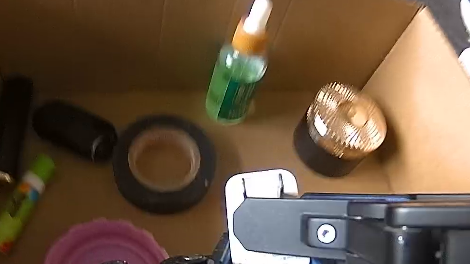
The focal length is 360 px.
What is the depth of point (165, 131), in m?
0.231
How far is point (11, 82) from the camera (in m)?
0.202
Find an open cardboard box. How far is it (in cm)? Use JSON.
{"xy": [433, 99], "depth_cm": 24.3}
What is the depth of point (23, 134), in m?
0.198
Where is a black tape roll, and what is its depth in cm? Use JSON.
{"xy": [163, 164], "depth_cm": 22.7}
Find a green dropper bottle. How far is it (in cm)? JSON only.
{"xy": [237, 76], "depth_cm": 22.9}
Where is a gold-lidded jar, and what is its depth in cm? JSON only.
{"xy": [344, 126], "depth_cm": 24.2}
